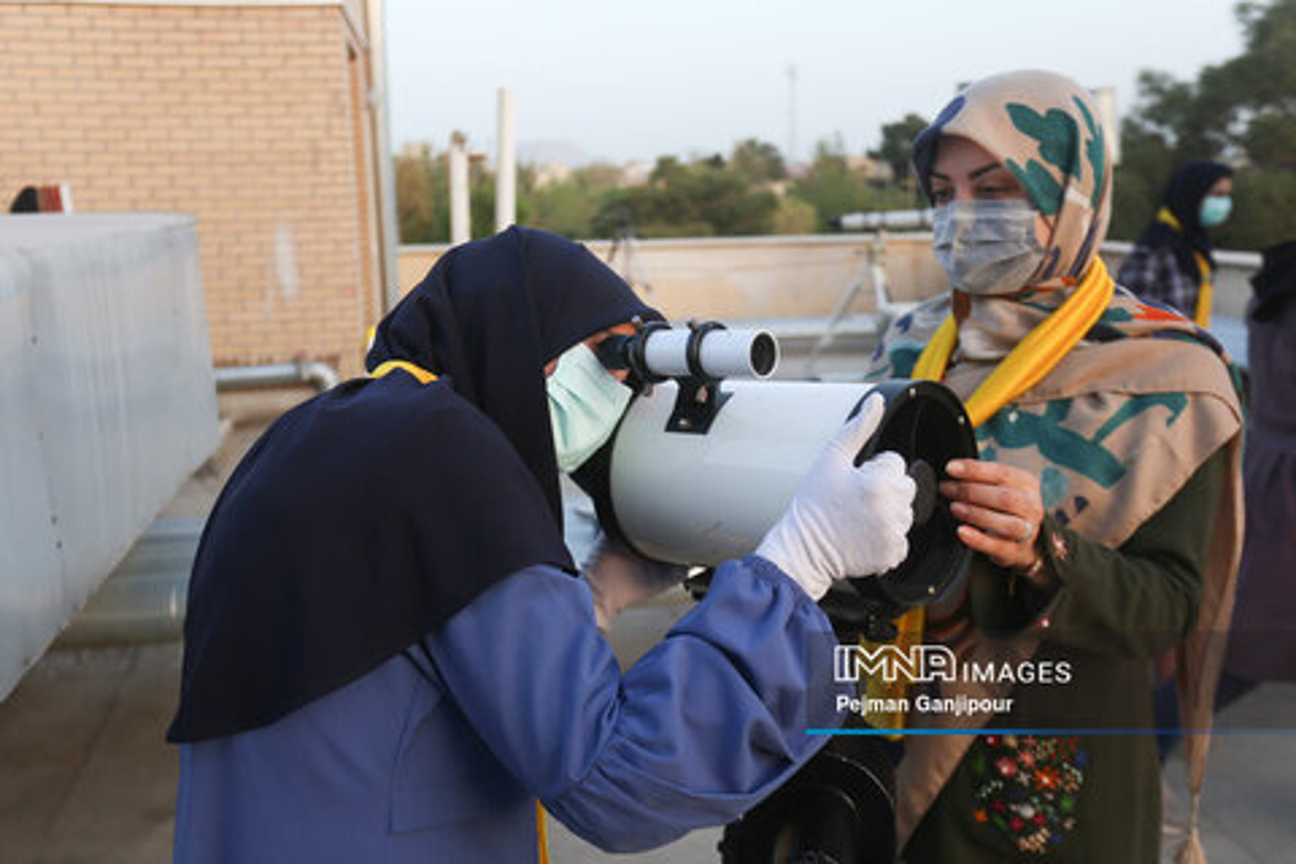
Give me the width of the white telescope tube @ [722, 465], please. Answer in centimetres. 19
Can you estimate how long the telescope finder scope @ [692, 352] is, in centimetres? 18
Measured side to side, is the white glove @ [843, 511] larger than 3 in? yes
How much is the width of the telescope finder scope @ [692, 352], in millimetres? 52
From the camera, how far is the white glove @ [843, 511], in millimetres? 1544
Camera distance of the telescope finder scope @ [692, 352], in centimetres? 168
